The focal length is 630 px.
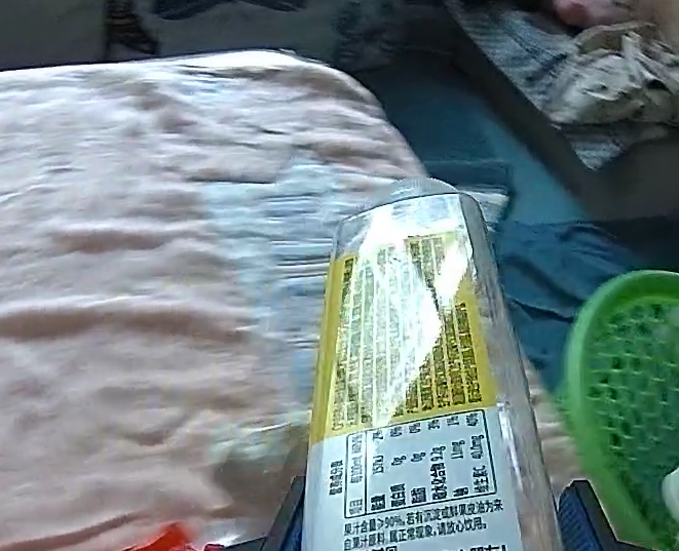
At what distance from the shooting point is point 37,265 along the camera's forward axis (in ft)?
1.077

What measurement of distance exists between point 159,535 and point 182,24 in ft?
3.150

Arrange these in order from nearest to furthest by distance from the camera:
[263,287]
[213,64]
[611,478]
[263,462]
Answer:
[263,462] < [611,478] < [263,287] < [213,64]

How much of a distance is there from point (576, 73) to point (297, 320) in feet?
2.783

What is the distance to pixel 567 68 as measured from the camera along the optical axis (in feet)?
3.302

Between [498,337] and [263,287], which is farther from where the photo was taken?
[263,287]

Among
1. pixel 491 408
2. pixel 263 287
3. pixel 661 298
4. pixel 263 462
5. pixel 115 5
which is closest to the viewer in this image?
pixel 491 408

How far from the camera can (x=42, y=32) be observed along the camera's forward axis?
0.916 m

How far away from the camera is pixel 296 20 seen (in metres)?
1.084

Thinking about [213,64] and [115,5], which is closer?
[213,64]

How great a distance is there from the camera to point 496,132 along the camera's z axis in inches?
45.01

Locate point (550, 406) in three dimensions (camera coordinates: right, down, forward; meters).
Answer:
(0.115, 0.072, 0.329)

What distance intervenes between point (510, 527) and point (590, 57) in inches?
42.26

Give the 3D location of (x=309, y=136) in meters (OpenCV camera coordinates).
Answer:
(-0.023, -0.102, 0.461)

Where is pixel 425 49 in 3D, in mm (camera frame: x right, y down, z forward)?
(176, -498, 1318)

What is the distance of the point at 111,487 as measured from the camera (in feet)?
0.830

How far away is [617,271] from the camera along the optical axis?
0.908 metres

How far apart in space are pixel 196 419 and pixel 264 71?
32.8 centimetres

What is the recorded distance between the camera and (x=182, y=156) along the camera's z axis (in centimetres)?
41.7

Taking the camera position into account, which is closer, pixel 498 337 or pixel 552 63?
pixel 498 337

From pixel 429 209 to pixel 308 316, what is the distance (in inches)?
8.01

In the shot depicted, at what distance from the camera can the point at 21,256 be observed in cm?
33.1

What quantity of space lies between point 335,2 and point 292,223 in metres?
0.859
